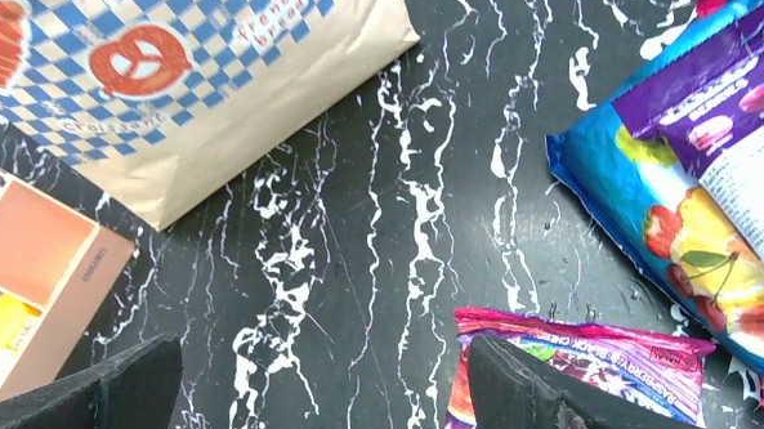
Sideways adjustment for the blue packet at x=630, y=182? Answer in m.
Right 0.162 m.
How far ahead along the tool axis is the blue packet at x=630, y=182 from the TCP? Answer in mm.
133 mm.
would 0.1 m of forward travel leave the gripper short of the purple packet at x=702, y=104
Yes.
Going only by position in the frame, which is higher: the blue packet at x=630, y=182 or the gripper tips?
The blue packet at x=630, y=182.
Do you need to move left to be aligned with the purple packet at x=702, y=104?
No.
